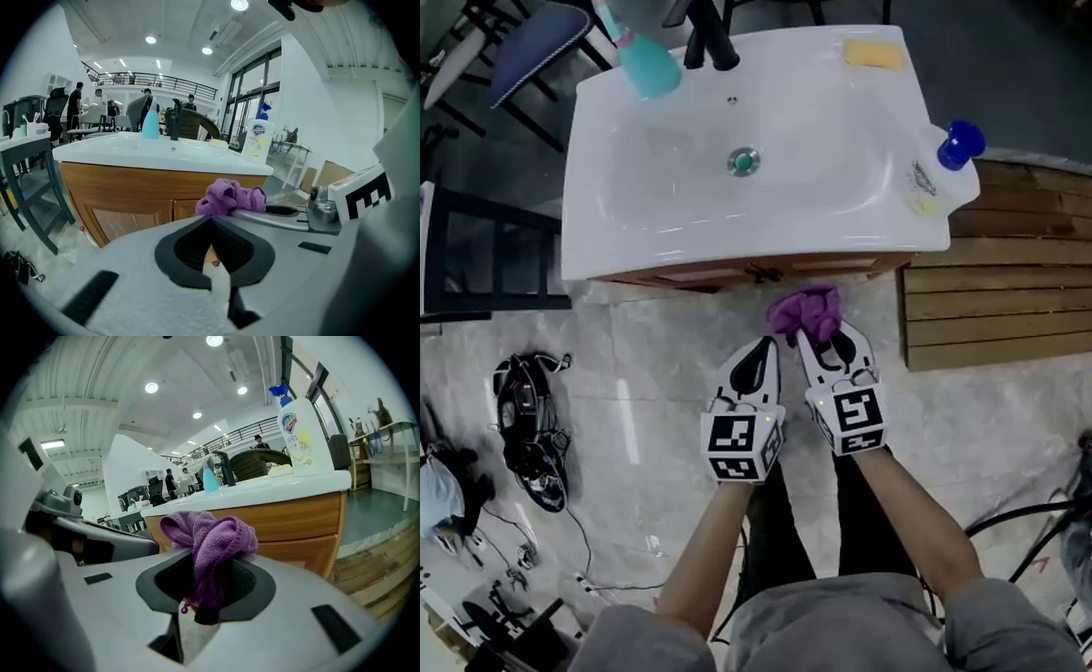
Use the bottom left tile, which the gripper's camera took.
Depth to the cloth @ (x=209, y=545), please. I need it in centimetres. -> In camera coordinates, the cloth @ (x=209, y=545) has a depth of 8.2 centimetres.
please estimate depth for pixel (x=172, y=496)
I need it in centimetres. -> The depth of pixel (x=172, y=496) is 203.7 centimetres.
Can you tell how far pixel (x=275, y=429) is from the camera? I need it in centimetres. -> Along the camera's viewing axis, pixel (x=275, y=429) is 400.4 centimetres out.
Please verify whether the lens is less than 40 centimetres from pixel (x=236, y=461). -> No
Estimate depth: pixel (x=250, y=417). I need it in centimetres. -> Pixel (x=250, y=417) appears at a camera distance of 435.5 centimetres.
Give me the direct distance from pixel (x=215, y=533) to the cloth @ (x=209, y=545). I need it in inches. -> Pixel (x=215, y=533) and the cloth @ (x=209, y=545) sit about 0.5 inches from each other.
